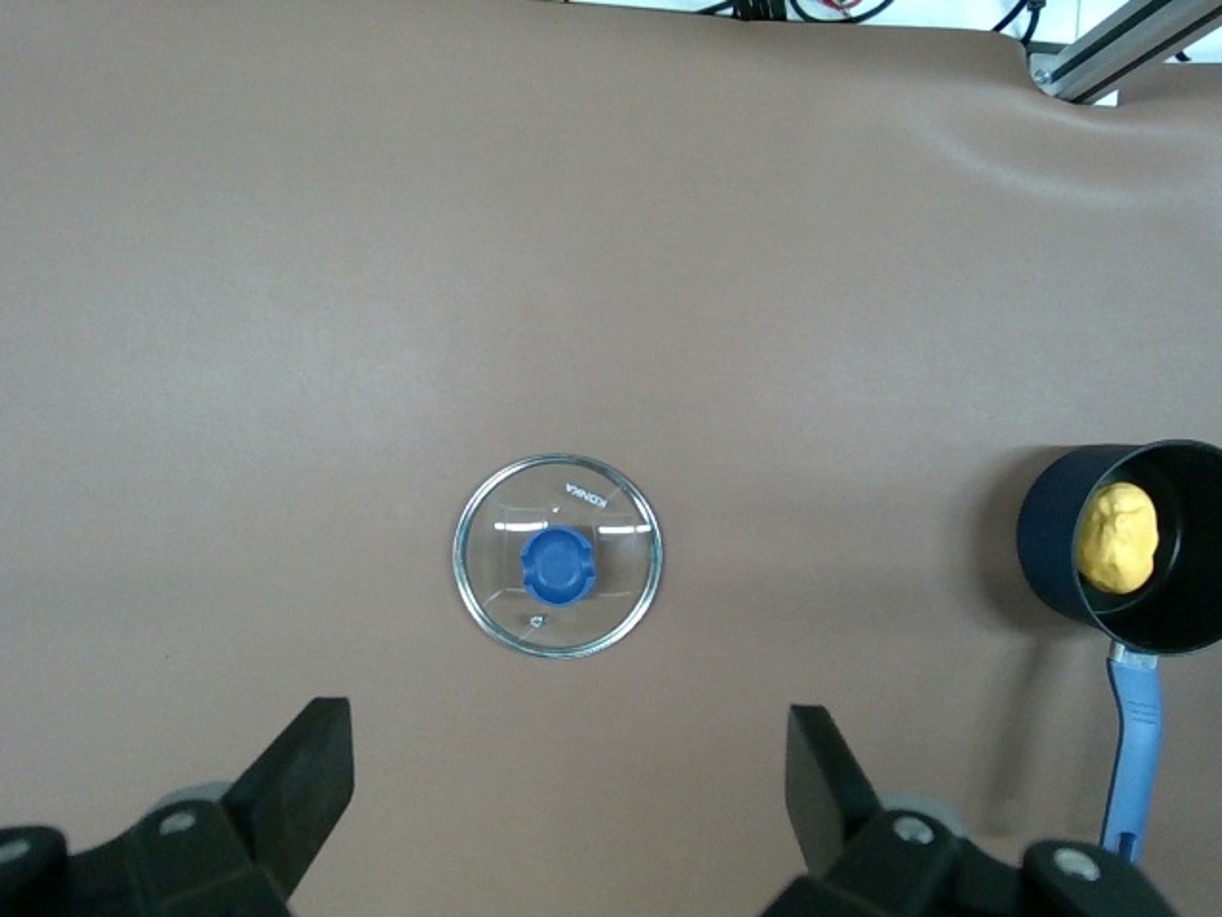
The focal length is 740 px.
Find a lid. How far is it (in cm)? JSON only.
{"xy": [558, 543], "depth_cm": 56.9}
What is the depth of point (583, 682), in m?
0.628
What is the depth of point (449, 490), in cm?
61.5
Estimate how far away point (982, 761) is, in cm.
65.3
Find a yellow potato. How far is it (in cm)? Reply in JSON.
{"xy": [1117, 535], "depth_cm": 59.5}
